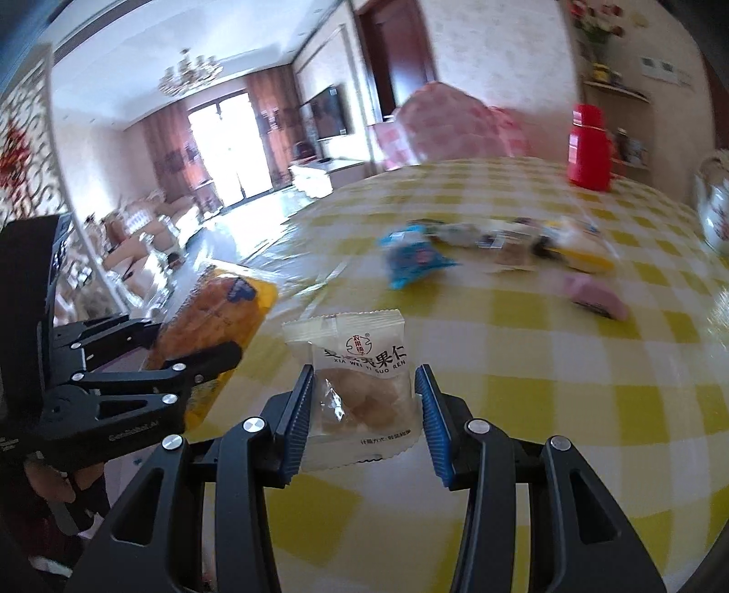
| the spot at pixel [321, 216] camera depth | 0.567 m. |
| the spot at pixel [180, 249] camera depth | 2.947 m. |
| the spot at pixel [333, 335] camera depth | 0.125 m. |
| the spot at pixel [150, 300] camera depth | 1.797 m. |
